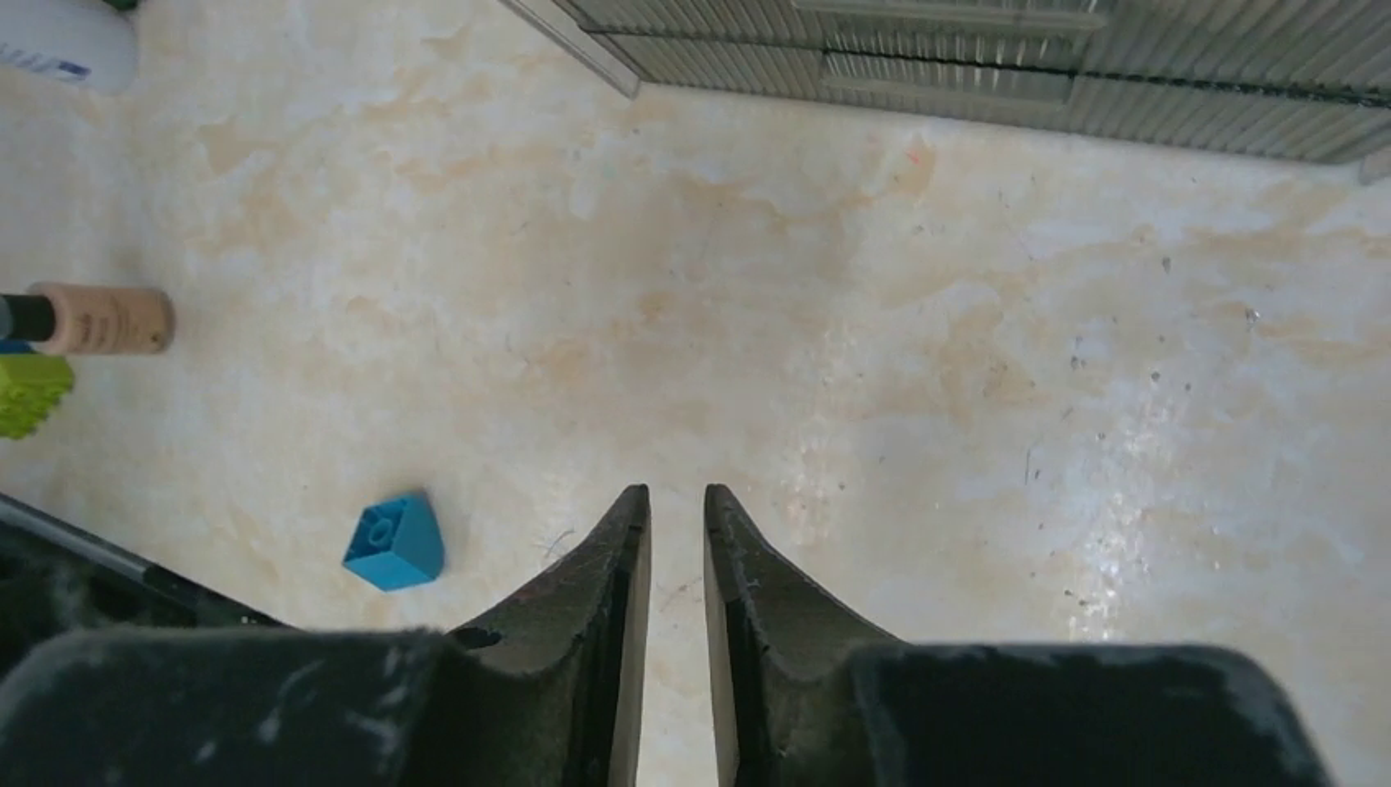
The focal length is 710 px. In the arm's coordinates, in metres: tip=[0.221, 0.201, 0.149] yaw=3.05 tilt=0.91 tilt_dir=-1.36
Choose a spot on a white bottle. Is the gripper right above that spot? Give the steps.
White bottle: at (64, 36)
Spot straight below the gripper: (806, 447)
Offset right in the image ~ -0.372 m
Offset up in the image ~ 0.199 m
Image right, in the arm's axes = (cos(yaw), sin(yaw)) = (cos(3.05), sin(3.05)) = (-0.996, 0.091)
Image up, in the arm's axes = (-sin(yaw), cos(yaw)) = (-0.091, -0.996)
Move = offset right * image right + offset up * image up = -0.372 * (-0.996, 0.091) + 0.199 * (-0.091, -0.996) = (0.352, -0.232) m
Goal = tip + move = (0.221, 0.201) + (0.352, -0.232) = (0.573, -0.031) m
Distance to move = sqrt(0.352**2 + (-0.232)**2) = 0.422 m
Lined up (within 0.02 m)? 0.422 >= 0.02, so no
